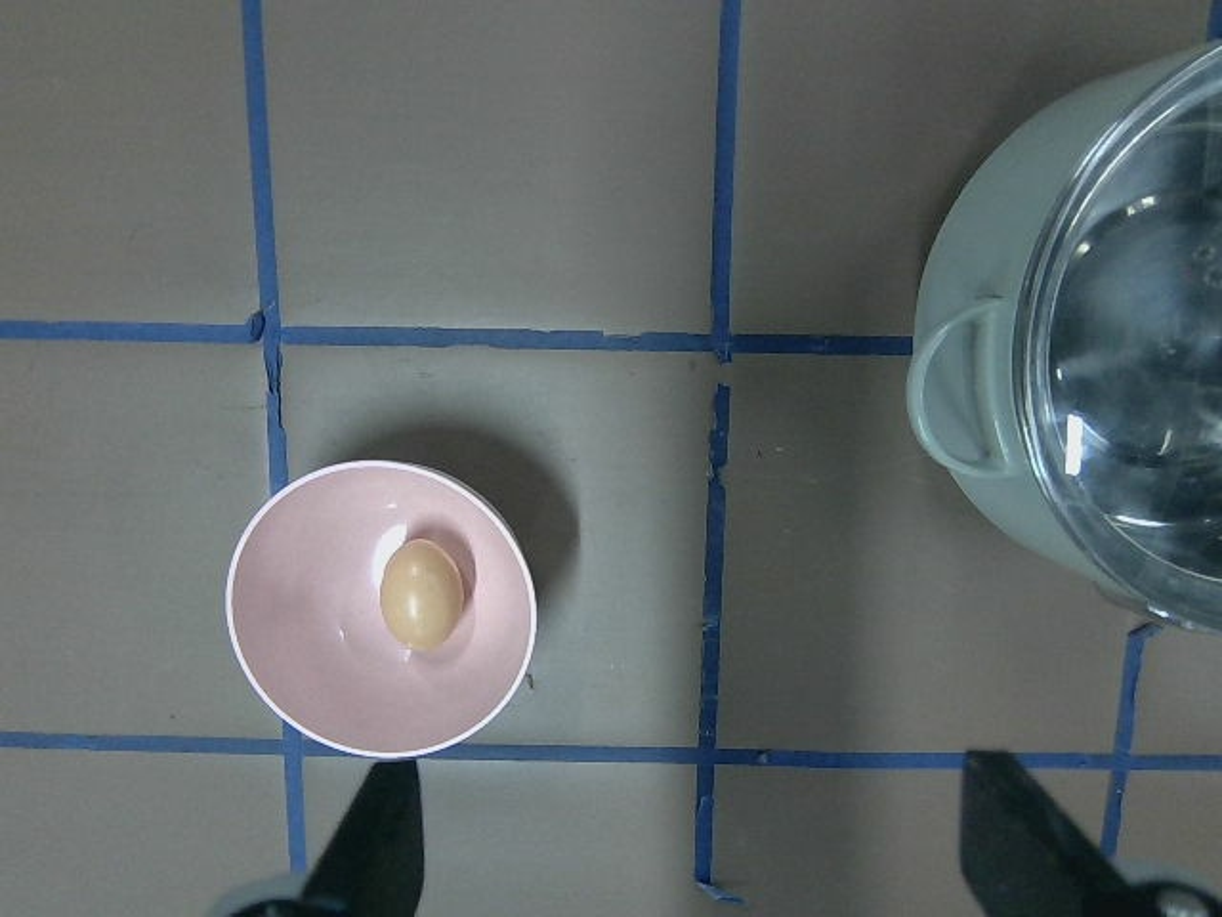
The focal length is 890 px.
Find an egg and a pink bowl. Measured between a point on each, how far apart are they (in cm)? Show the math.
Egg: at (422, 583), depth ≈ 45.5 cm
Pink bowl: at (319, 658), depth ≈ 46.8 cm
Difference across the image ≈ 7.1 cm
Depth difference = 46.8 − 45.5 = 1.3 cm
Distance = √(difference across the image² + depth difference²) = √(7.1² + 1.3²) = 7.2 cm
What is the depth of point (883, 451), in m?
0.479
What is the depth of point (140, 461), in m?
0.483
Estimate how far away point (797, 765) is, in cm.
51.2
